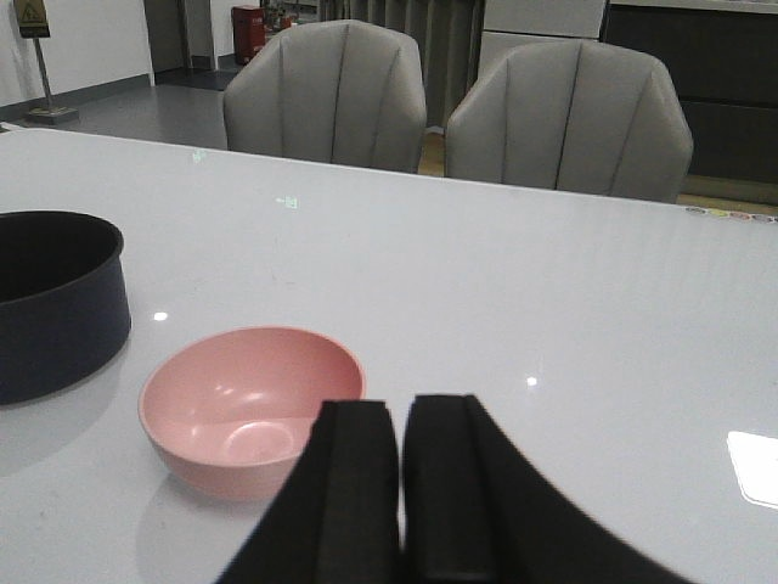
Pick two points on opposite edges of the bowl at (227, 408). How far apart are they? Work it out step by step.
Physical span ≈ 13.1 cm
Edge pixels: (176, 476), (306, 331)
Span in the image = √((306 − 176)² + (476 − 331)²) = 195 px
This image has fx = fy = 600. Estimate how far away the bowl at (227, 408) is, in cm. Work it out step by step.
Depth = focal length × physical span / span in the image = 600 × 13.1 / 195 = 40.3 cm
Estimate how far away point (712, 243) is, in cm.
74.6
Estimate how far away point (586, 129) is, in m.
1.255
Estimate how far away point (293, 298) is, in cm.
58.7
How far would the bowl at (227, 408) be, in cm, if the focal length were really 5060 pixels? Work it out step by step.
Depth = focal length × physical span / span in the image = 5060 × 13.1 / 195 = 339.9 cm
